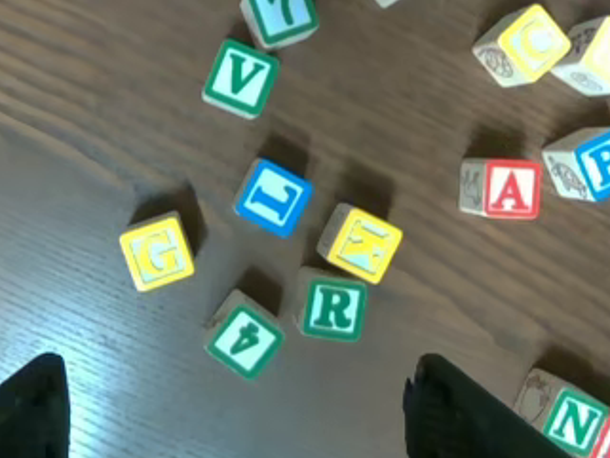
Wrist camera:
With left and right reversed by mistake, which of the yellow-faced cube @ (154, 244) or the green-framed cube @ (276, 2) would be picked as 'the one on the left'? the green-framed cube
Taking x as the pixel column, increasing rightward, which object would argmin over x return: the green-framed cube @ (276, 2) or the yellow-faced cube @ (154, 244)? the yellow-faced cube
